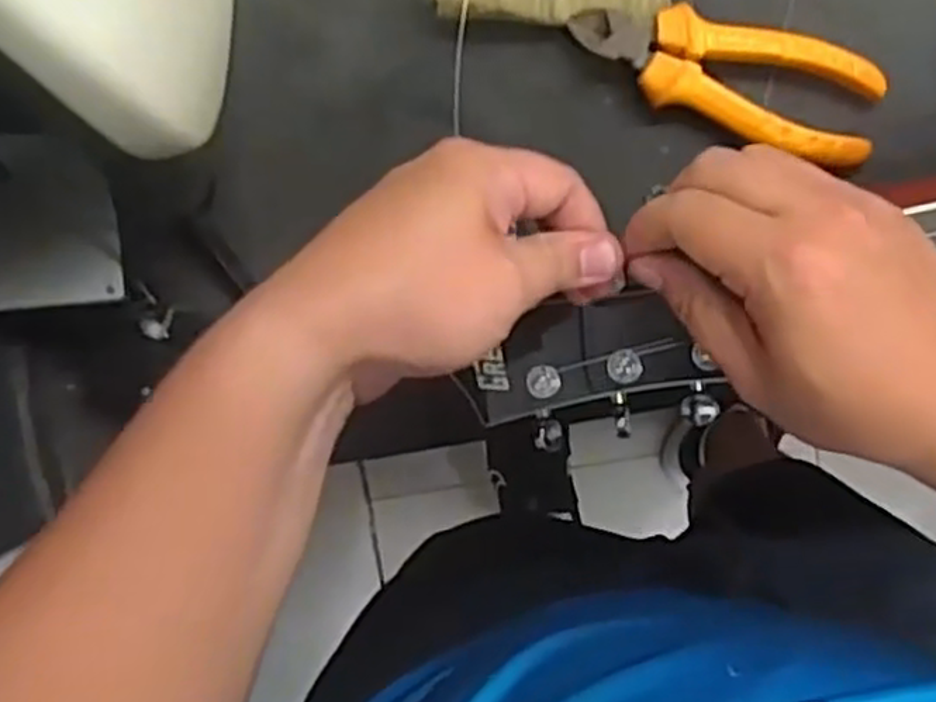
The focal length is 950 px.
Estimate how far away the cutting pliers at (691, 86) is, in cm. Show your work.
Opposite edges: (581, 47), (871, 142)
True size parallel to the image plane ≈ 14.7 cm
Size in pixels = √((871 − 581)² + (142 − 47)²) = 305 px
Depth = focal length × true size ÷ size in pixels = 950 × 14.7 ÷ 305 = 45.8 cm
